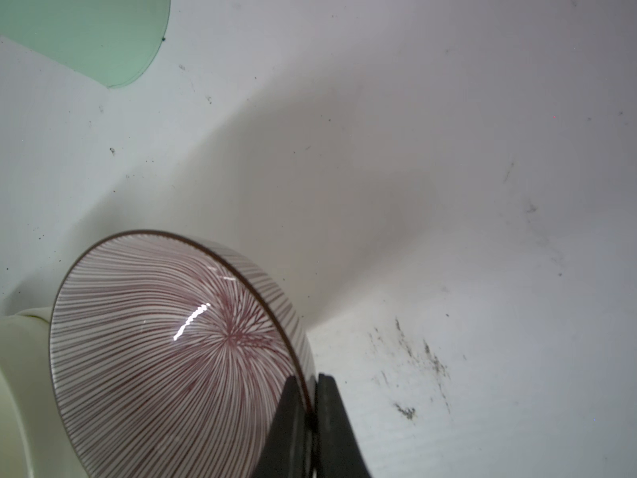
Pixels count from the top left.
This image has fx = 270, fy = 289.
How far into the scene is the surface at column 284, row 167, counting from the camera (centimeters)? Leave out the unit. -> 16.8
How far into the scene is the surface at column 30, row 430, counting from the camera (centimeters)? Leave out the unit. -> 11.2
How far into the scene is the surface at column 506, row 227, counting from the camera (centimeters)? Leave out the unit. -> 13.2
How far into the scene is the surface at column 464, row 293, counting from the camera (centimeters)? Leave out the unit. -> 13.8
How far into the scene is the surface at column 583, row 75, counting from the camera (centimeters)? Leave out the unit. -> 12.3
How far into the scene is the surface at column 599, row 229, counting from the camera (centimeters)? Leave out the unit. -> 12.2
